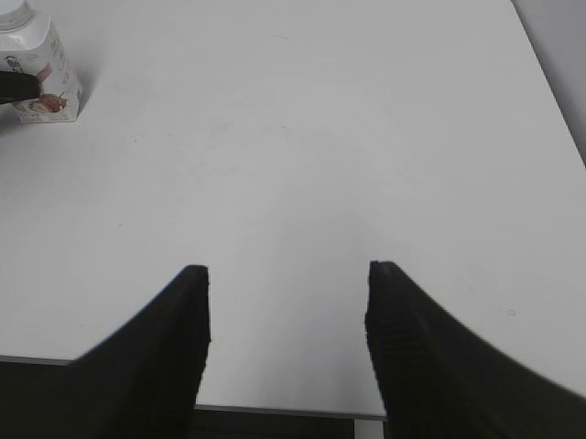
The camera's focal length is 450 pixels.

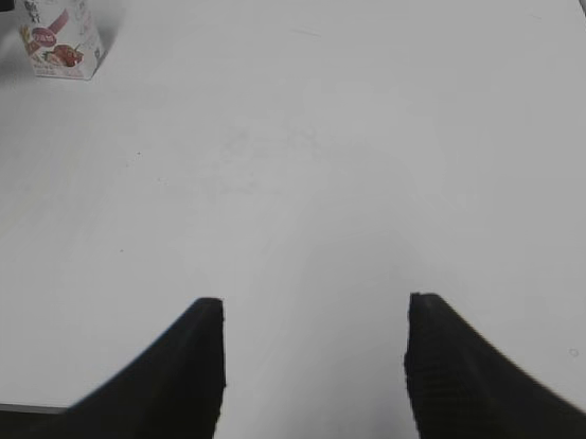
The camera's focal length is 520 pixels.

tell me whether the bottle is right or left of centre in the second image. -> Left.
